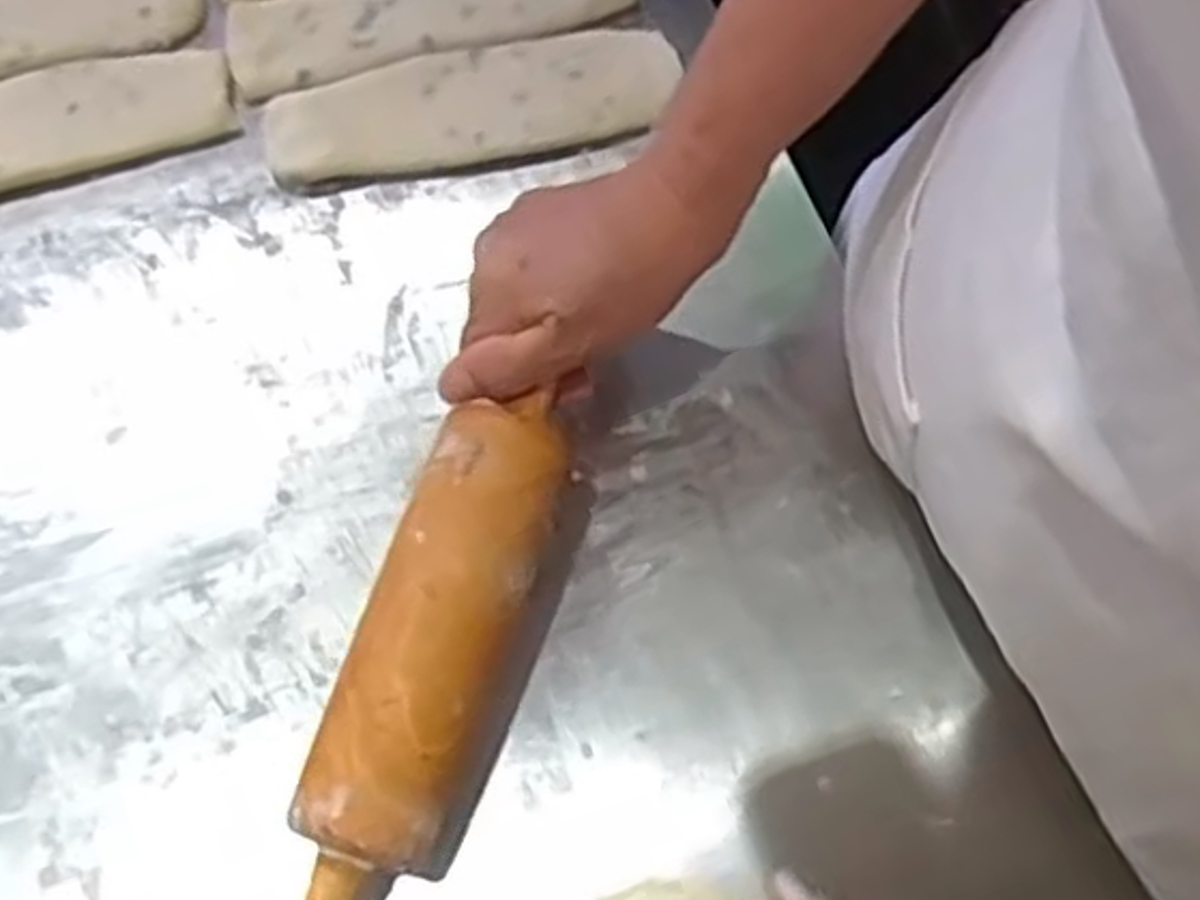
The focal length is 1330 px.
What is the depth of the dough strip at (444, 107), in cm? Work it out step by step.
Edge pixels: (260, 137), (681, 70)
Actual size ≈ 20.6 cm
Size in the image = √((681 − 260)² + (137 − 70)²) = 426 px
Distance = focal length × actual size / size in the image = 1330 × 20.6 / 426 = 64.3 cm
